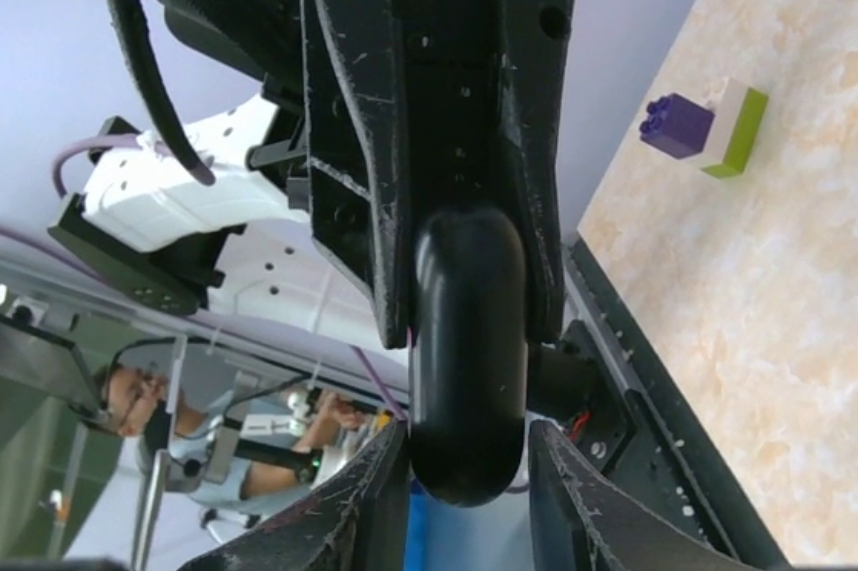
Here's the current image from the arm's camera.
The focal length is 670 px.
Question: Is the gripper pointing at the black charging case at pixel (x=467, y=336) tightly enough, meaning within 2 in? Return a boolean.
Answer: true

